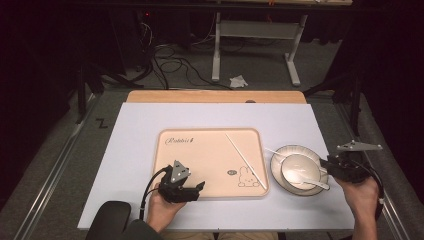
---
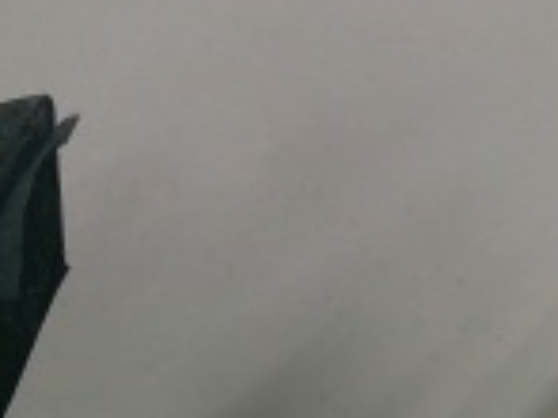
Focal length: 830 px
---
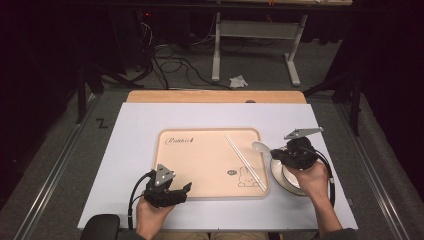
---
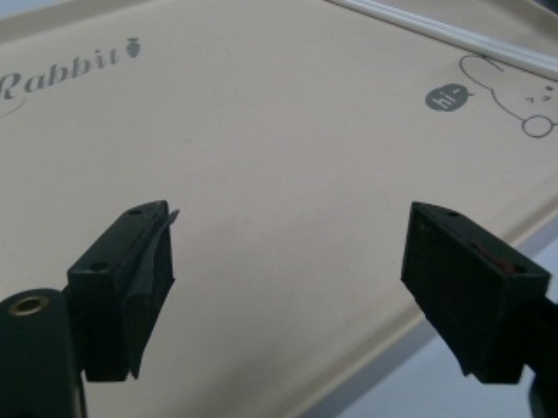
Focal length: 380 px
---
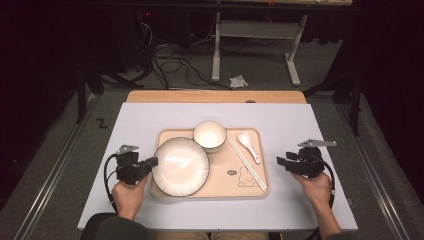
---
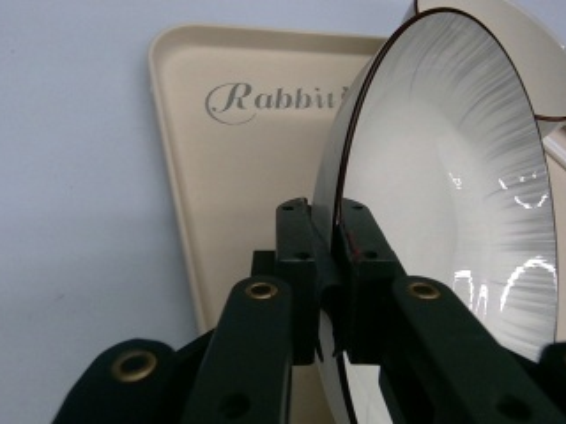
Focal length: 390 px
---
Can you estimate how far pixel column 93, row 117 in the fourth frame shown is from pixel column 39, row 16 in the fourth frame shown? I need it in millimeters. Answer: 92 millimetres
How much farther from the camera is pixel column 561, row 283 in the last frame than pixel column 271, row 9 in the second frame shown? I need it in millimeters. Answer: 55 millimetres
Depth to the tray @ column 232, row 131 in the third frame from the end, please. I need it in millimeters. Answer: 200 millimetres
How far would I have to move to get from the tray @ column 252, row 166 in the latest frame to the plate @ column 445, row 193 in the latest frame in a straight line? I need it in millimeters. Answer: 99 millimetres
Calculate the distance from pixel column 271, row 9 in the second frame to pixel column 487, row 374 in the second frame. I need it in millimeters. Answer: 89 millimetres
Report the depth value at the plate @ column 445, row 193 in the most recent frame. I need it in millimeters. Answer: 188 millimetres
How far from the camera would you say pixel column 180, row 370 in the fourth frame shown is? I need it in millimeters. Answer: 136 millimetres
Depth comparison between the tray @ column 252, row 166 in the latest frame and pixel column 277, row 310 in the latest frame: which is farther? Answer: the tray @ column 252, row 166 in the latest frame
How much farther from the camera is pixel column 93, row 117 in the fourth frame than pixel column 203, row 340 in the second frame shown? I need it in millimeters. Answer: 47 millimetres
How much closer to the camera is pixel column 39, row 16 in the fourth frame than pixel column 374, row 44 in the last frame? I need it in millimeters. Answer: 62 millimetres
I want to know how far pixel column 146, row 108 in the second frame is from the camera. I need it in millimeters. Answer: 169 millimetres
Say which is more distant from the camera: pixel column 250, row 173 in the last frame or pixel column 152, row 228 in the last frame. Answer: pixel column 250, row 173 in the last frame
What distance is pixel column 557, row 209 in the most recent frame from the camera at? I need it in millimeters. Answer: 271 millimetres
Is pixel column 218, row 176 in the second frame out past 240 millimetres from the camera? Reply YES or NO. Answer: NO
